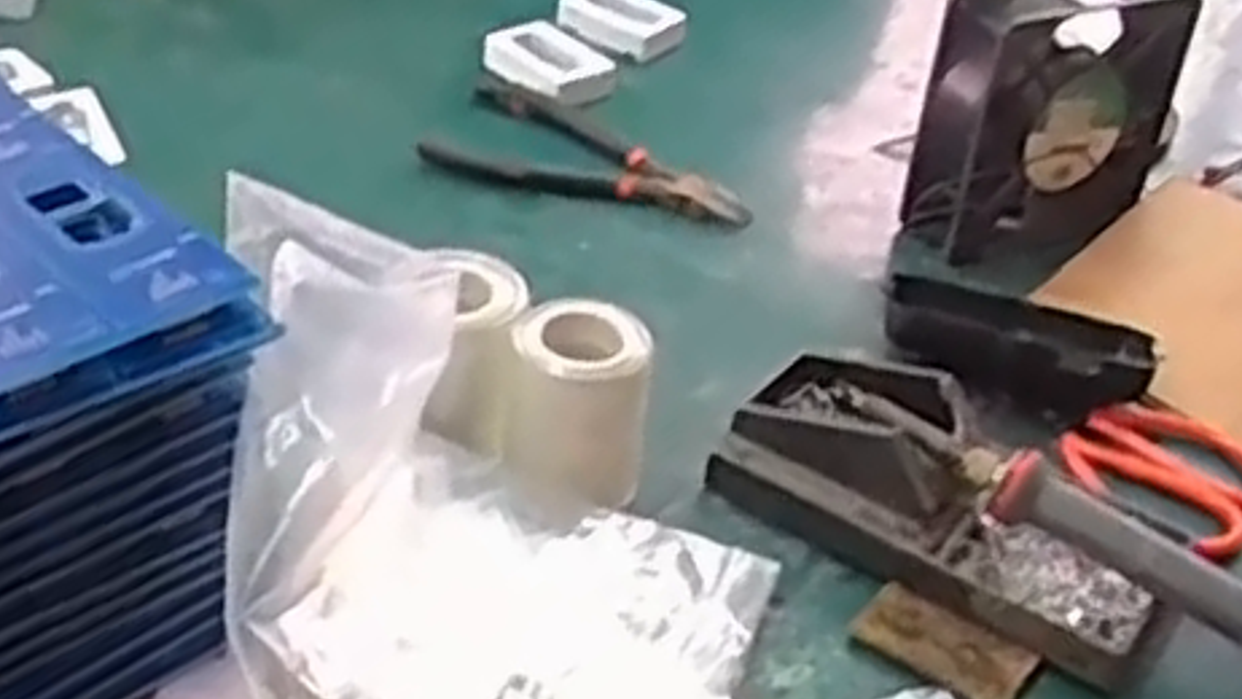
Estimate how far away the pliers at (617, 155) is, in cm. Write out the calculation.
Edges: (417, 144), (750, 220)
Actual size parallel to the image plane ~ 16.1 cm
Apparent size = sqrt((750 - 417)**2 + (220 - 144)**2) = 342 px
Focal length ~ 1640 px
Distance = focal length * actual size / apparent size = 1640 * 16.1 / 342 = 77.2 cm
